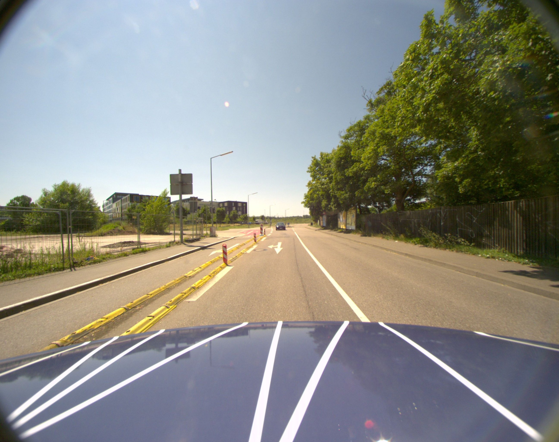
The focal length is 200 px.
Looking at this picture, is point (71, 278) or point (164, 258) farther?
point (164, 258)

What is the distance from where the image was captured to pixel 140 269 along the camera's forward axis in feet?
23.5

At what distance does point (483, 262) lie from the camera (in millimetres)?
6816

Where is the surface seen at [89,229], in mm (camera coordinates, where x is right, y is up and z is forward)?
(-33302, -1070, 34171)

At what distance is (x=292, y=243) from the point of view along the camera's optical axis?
1451 centimetres

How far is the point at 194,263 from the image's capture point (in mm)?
8332

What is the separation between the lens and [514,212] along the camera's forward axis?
6642 millimetres

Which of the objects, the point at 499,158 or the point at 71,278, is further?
the point at 71,278

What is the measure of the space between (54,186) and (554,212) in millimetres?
52751

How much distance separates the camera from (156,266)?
7.74 meters

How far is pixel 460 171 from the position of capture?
6.73m

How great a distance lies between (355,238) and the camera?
16333 millimetres

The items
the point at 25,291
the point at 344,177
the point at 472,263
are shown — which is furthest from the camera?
the point at 344,177

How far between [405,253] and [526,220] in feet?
12.1

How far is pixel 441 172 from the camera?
8520mm

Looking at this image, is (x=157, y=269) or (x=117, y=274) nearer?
(x=117, y=274)

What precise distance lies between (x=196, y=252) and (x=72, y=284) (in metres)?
5.88

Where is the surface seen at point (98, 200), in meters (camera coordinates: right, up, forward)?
(-33.93, 4.26, 36.46)

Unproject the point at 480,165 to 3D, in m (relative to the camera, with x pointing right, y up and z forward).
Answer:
(5.78, 1.67, 5.68)

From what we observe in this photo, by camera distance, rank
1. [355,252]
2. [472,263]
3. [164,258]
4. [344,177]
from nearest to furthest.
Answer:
[472,263] < [164,258] < [355,252] < [344,177]

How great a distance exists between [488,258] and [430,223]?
4002 mm

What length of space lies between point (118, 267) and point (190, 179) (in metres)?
7.90

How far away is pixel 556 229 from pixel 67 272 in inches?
597
